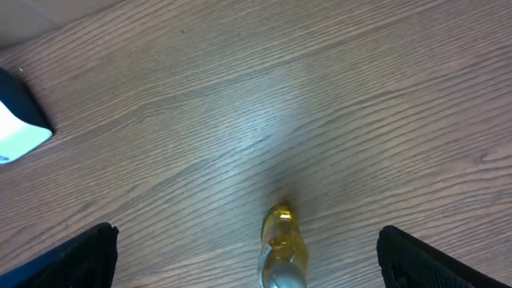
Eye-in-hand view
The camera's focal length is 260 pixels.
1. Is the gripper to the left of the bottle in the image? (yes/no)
yes
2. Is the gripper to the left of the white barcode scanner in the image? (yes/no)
no
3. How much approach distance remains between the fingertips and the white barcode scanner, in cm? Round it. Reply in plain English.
The approach depth from the fingertips to the white barcode scanner is about 23 centimeters.
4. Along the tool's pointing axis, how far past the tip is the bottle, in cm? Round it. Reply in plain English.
Projected onto the approach axis, the distance from the fingertips to the bottle comes to 7 centimeters.
